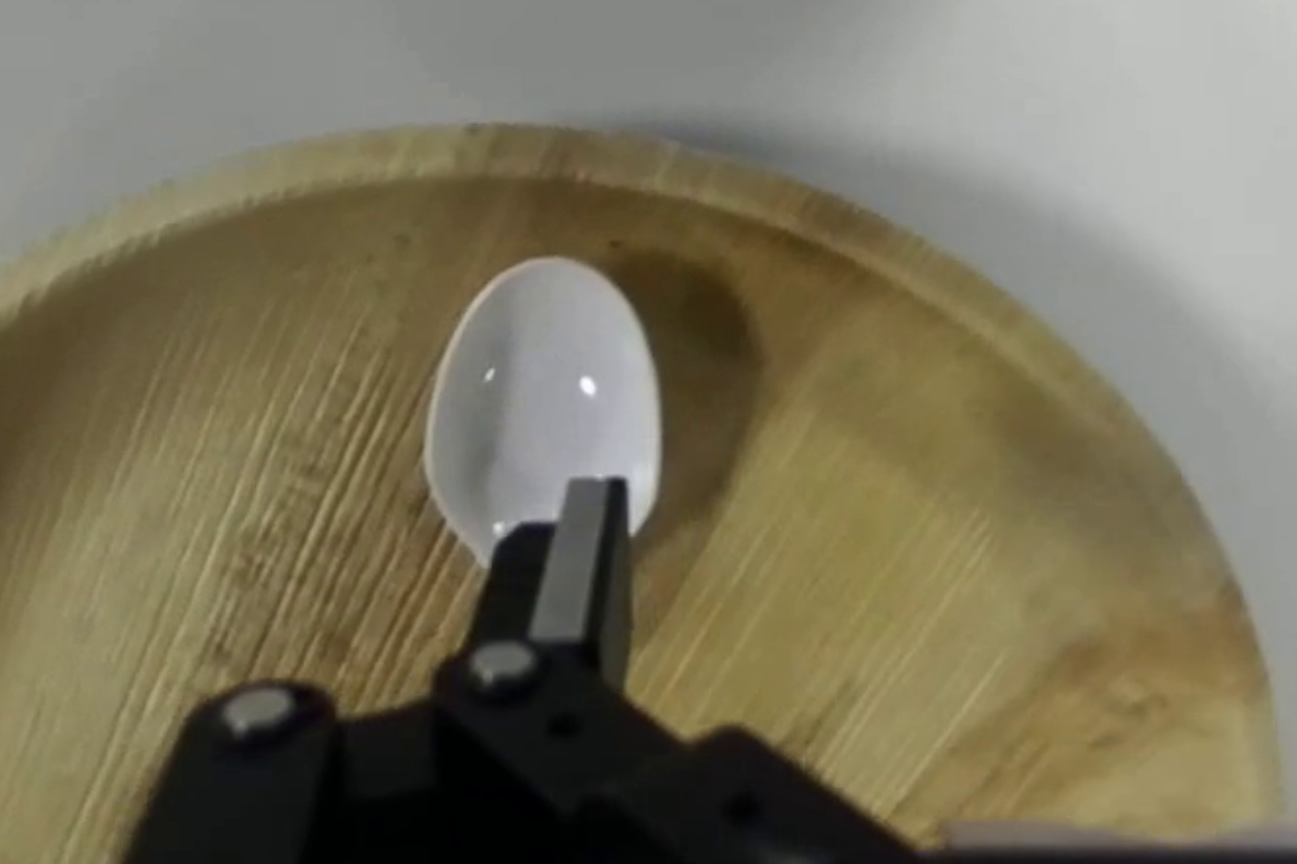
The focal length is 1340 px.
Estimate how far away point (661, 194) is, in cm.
19.6
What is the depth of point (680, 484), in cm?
22.7
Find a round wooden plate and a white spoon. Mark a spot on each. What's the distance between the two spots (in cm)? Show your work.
Round wooden plate: pixel (155, 582), depth: about 22.1 cm
White spoon: pixel (547, 396), depth: about 21.1 cm
Gap across the image: about 7.3 cm
Depth gap = 22.1 - 21.1 = 1.0 cm
Distance = sqrt(gap across the image^2 + depth gap^2) = sqrt(7.3^2 + 1.0^2) = 7.4 cm
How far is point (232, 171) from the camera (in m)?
0.191
